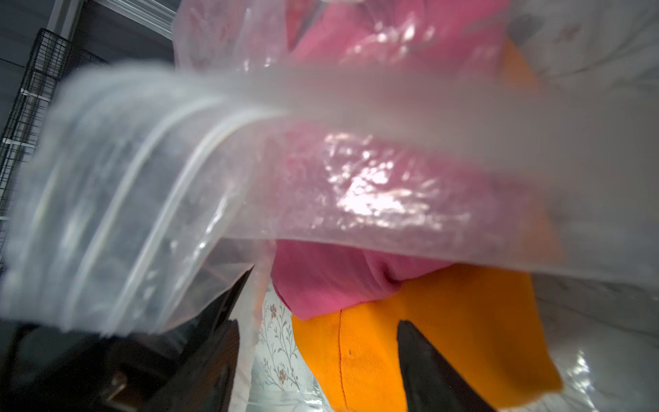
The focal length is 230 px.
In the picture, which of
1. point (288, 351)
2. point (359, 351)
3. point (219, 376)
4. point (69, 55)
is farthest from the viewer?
point (69, 55)

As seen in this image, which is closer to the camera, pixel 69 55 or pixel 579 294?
pixel 579 294

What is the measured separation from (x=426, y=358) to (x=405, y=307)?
0.202 ft

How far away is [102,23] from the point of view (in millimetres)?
520

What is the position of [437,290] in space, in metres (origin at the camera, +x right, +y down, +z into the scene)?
(0.061, 0.043, 0.121)

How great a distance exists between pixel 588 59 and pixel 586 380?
14.1cm

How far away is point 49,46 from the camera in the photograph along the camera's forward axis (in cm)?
46.2

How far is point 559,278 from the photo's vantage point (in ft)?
0.36

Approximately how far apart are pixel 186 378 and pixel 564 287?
161 millimetres

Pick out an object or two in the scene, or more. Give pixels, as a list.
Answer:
- orange trousers (464, 321)
- vacuum bag (142, 179)

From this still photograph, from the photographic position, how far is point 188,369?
0.213 feet

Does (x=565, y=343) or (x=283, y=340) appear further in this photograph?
(x=283, y=340)

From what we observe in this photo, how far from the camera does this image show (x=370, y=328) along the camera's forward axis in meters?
0.15

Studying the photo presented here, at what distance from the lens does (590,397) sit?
10.3 centimetres

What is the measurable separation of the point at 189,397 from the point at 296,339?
17.5 cm

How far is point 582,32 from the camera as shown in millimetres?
115

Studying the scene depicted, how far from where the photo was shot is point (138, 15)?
55.8 cm

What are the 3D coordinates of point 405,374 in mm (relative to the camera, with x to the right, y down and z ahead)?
(32, 61, 88)
